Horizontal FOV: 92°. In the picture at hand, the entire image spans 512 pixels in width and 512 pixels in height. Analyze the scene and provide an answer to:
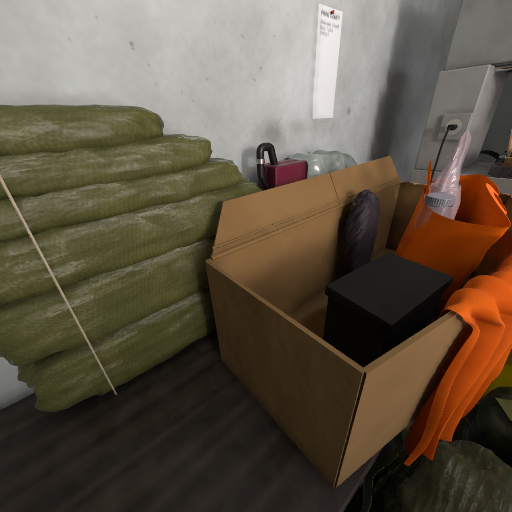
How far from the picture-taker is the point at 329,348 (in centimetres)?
29.2

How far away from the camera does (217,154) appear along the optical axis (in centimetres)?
68.9

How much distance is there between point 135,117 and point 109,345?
44.3cm

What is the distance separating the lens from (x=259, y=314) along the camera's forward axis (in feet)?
1.286

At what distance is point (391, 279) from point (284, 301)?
28.7cm

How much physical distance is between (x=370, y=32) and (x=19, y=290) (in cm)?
131.4

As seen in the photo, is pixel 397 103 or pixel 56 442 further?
pixel 397 103

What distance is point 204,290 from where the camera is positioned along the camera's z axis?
63.9 centimetres

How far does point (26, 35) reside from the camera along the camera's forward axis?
0.399m

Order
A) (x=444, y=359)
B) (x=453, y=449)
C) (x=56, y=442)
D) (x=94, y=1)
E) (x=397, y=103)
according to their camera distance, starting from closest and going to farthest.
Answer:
1. (x=444, y=359)
2. (x=94, y=1)
3. (x=56, y=442)
4. (x=453, y=449)
5. (x=397, y=103)

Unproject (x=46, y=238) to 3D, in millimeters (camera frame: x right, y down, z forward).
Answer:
(-329, -27, 385)

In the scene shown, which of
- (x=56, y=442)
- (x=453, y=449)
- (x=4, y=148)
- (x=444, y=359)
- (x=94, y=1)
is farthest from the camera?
(x=453, y=449)

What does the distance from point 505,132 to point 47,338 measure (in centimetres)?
342.7

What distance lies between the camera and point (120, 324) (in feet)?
1.676

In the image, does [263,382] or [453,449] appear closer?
[263,382]

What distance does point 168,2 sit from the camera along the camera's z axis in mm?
503

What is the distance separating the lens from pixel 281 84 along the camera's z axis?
0.746 m

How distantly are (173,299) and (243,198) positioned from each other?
0.936 ft

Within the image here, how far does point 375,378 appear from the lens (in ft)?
0.919

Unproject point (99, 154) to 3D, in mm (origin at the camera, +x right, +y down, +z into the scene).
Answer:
(-248, -161, 389)

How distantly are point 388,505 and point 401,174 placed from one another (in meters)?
1.605

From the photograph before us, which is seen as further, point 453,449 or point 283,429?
point 453,449

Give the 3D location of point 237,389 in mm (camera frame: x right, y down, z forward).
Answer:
(-43, 308, 566)
